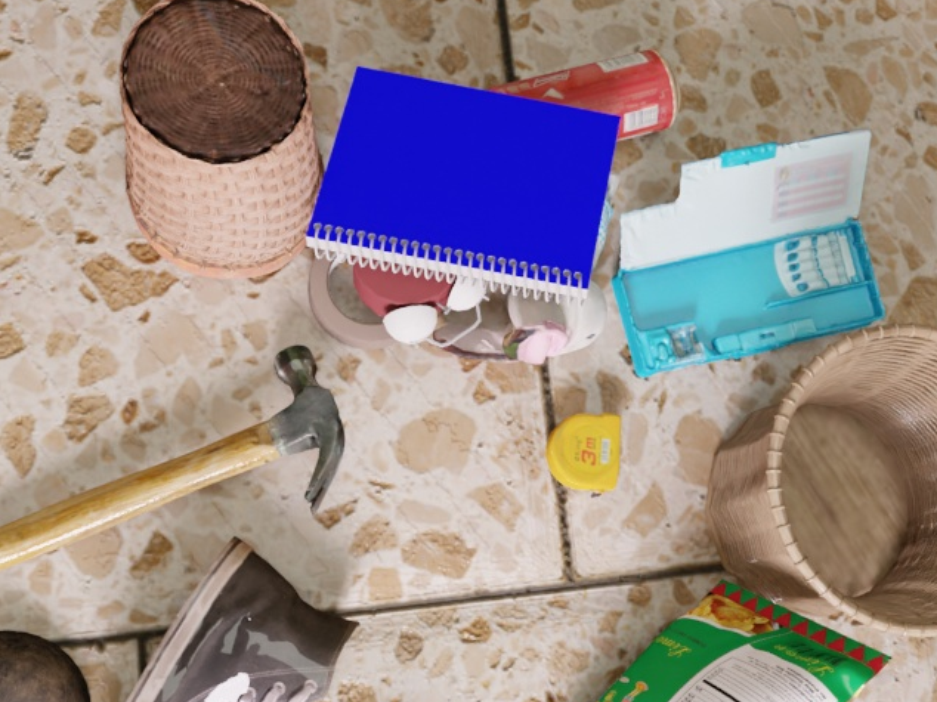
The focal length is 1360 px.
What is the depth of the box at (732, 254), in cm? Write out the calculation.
Edges: (611, 283), (862, 231)
Physical size: about 21.5 cm
Apparent size = sqrt((862 - 611)^2 + (283 - 231)^2) = 256 px
Depth = focal length * physical size / apparent size = 1360 * 21.5 / 256 = 114.2 cm
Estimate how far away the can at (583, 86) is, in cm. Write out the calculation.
Edges: (495, 90), (657, 53)
Physical size: about 13.7 cm
Apparent size = sqrt((657 - 495)^2 + (90 - 53)^2) = 166 px
Depth = focal length * physical size / apparent size = 1360 * 13.7 / 166 = 112.2 cm
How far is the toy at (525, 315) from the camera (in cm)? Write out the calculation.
Edges: (429, 343), (614, 211)
Physical size: about 18.5 cm
Apparent size = sqrt((614 - 429)^2 + (343 - 211)^2) = 227 px
Depth = focal length * physical size / apparent size = 1360 * 18.5 / 227 = 110.8 cm
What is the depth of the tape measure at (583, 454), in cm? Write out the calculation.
Edges: (583, 413), (583, 491)
Physical size: about 6.3 cm
Apparent size = 491 - 413 = 78 px
Depth = focal length * physical size / apparent size = 1360 * 6.3 / 78 = 109.8 cm
